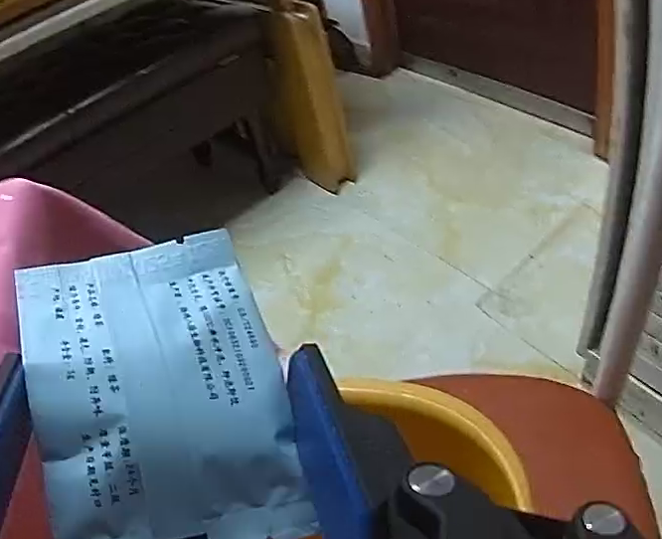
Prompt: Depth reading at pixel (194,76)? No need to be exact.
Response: 1.4 m

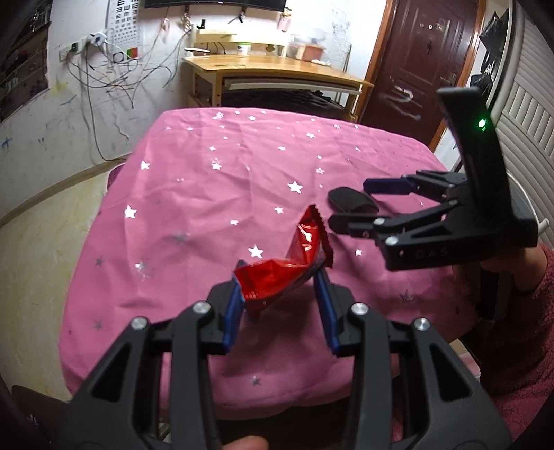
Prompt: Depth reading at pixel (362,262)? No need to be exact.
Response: 0.2 m

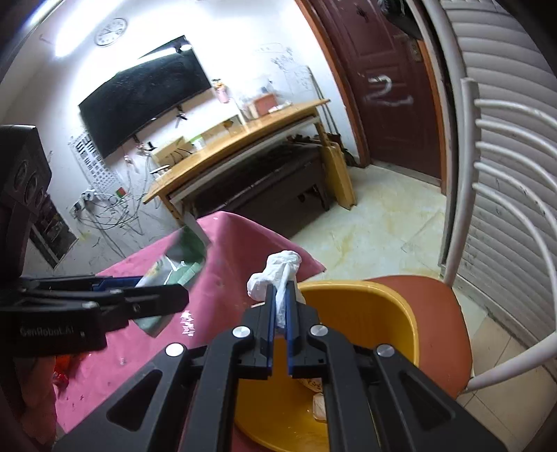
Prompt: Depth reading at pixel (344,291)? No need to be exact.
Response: 0.3 m

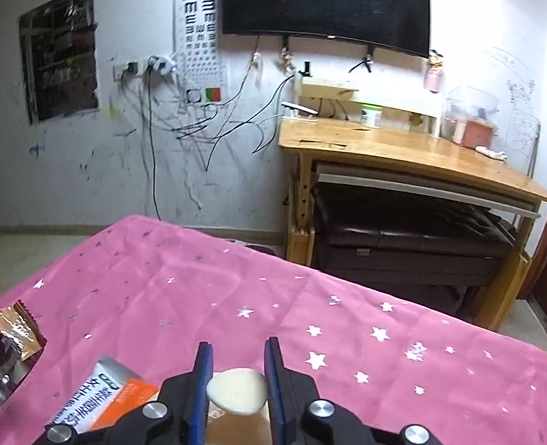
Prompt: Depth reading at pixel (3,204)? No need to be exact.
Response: 1.9 m

